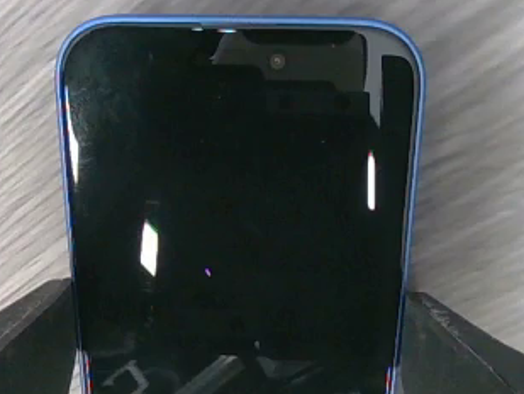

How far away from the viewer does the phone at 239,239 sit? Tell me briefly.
I'd say 13.6 centimetres.
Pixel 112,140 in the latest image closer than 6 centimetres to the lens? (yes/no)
no
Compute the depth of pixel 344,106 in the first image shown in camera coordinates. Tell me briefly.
Maybe 12.8 centimetres.
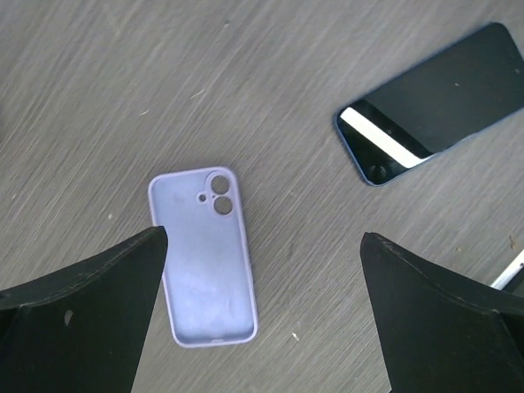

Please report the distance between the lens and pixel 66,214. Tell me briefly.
I'd estimate 31.0 centimetres.
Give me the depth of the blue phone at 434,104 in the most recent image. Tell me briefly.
Depth: 27.1 centimetres.
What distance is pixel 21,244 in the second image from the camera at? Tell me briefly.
It's roughly 31.6 centimetres from the lens.
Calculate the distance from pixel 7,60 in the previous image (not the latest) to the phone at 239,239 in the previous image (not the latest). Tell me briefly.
About 7.7 centimetres, straight-line.
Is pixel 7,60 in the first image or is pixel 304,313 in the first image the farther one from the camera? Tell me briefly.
I think pixel 7,60 in the first image.
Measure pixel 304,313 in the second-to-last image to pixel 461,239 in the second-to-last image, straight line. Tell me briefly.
Around 3.8 centimetres.
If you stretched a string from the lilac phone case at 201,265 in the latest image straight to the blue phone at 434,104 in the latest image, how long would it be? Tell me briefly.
Straight line: 23.3 centimetres.
